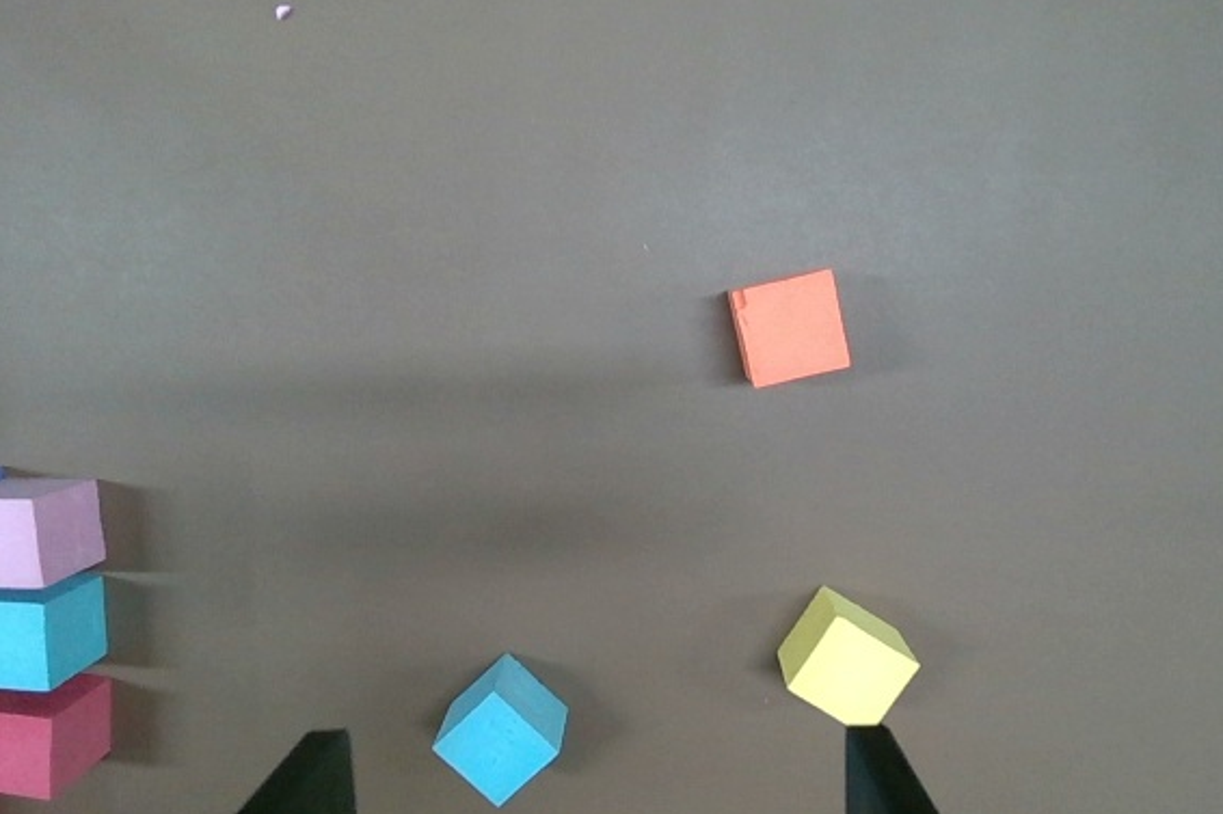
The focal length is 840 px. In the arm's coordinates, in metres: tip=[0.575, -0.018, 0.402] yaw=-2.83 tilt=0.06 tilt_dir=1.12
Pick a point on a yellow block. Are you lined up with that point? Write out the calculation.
Yellow block: at (848, 661)
Spot straight below the gripper: (661, 424)
Gap right in the picture ≈ 0.118 m
Gap up in the picture ≈ -0.144 m
Picture right, in the arm's axes = (cos(yaw), sin(yaw)) = (cos(-2.83), sin(-2.83)) = (-0.952, -0.307)
Picture up, in the arm's axes = (-sin(yaw), cos(yaw)) = (0.307, -0.952)
Move = gap right · picture right + gap up · picture up = 0.118 · (-0.952, -0.307) + (-0.144) · (0.307, -0.952) = (-0.157, 0.101) m
New position = tip + move = (0.575, -0.018) + (-0.157, 0.101) = (0.418, 0.083) m
Length of the move = √((-0.157)² + 0.101²) = 0.187 m
Lined up (within 0.02 m)? 0.187 ≥ 0.02, so no
